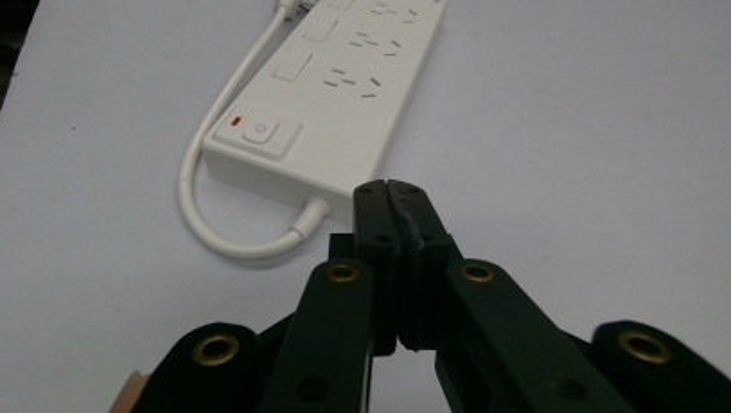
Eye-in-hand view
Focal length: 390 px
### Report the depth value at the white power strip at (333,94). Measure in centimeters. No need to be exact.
That's 22 centimeters.

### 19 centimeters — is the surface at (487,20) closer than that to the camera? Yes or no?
no

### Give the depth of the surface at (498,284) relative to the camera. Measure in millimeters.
I'd say 73 millimeters.

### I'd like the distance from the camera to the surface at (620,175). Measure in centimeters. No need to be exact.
The camera is 24 centimeters from the surface at (620,175).

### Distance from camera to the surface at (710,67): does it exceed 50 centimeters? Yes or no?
no

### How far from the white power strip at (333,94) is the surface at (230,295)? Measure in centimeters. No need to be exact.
About 12 centimeters apart.

